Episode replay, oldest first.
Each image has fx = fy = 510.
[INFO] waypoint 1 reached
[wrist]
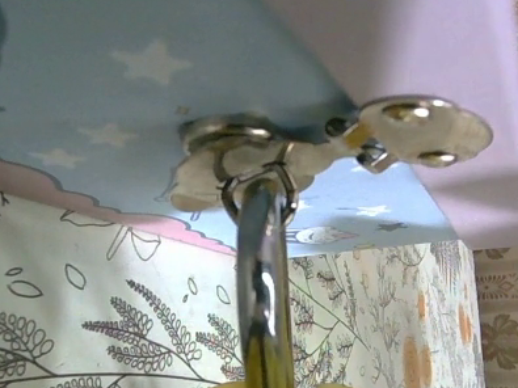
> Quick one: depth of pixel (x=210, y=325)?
about 13 centimeters
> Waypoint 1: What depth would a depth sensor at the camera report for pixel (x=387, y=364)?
about 25 centimeters
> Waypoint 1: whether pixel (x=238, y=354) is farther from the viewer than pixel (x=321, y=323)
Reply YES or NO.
NO
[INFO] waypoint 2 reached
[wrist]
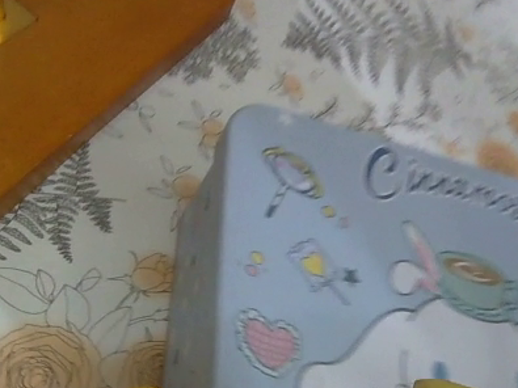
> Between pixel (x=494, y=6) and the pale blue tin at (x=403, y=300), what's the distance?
about 36 centimeters
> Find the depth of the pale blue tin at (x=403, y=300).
about 16 centimeters
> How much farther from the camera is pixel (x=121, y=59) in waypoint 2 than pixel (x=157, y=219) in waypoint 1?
13 centimeters
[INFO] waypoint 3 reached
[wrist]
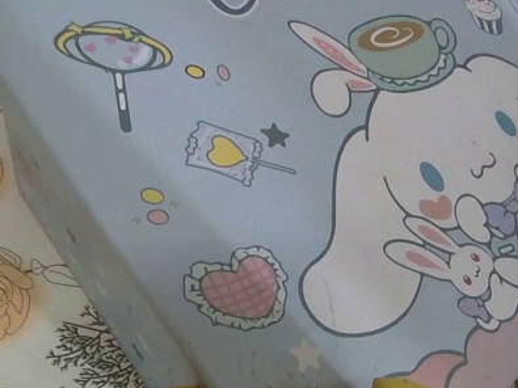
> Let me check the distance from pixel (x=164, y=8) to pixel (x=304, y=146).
about 4 centimeters
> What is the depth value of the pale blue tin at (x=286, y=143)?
about 11 centimeters
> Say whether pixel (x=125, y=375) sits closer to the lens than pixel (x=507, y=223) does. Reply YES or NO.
NO
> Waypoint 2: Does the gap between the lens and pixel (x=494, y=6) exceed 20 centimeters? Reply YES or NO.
YES
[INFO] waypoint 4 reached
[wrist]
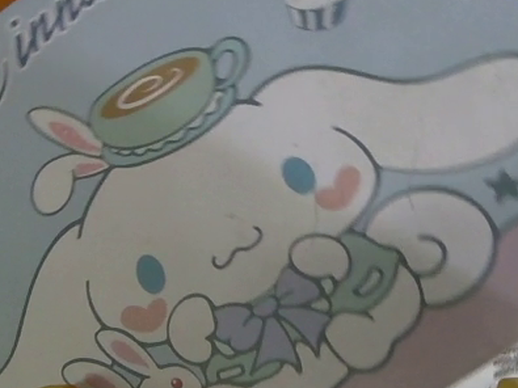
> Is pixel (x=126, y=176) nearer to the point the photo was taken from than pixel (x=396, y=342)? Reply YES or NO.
NO
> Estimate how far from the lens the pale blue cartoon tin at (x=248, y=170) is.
about 10 centimeters
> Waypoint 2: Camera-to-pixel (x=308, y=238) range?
about 15 centimeters
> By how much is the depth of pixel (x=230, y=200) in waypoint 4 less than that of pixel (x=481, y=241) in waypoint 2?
9 centimeters
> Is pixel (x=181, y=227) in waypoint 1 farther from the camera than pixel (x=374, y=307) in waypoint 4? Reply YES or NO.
YES
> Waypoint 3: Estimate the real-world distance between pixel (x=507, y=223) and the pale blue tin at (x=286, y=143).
about 6 centimeters
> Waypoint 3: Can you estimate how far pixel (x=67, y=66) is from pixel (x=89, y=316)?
about 8 centimeters
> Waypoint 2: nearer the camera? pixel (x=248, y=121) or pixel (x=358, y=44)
pixel (x=248, y=121)
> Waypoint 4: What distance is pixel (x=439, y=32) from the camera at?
about 9 centimeters
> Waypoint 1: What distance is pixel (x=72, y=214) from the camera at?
about 9 centimeters
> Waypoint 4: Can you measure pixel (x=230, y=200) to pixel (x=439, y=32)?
about 5 centimeters
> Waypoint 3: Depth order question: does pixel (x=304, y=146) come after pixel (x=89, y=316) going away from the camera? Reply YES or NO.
NO
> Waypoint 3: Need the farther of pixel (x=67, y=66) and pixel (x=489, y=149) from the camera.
pixel (x=489, y=149)
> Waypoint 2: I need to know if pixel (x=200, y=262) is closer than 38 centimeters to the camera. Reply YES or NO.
YES
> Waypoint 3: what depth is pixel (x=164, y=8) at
about 11 centimeters
